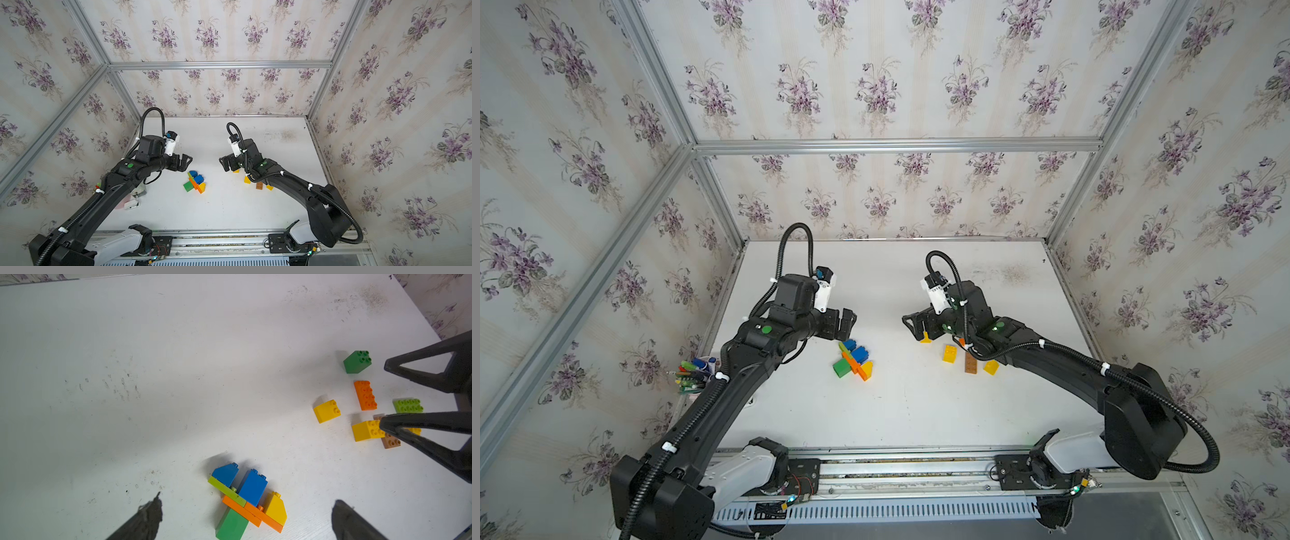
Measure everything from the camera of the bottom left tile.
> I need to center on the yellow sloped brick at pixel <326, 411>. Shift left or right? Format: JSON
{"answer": "right"}
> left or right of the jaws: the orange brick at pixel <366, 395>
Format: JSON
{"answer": "right"}
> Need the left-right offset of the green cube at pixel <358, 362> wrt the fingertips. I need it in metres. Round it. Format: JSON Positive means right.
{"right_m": 0.24}
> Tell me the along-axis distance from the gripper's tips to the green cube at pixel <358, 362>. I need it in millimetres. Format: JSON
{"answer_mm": 315}
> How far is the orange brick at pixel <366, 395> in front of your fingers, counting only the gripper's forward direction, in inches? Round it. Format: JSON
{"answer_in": 11}
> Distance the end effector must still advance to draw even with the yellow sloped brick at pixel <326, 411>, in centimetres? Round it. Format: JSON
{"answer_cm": 24}
